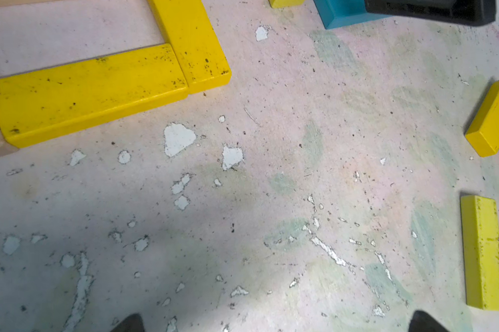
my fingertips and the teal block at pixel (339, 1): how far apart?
About 21.3 centimetres straight-line.
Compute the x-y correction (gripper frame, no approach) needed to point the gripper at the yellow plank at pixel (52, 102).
Go 11.2 centimetres left and 5.3 centimetres up.
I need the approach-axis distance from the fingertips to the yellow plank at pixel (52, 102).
Around 7.0 centimetres to go.
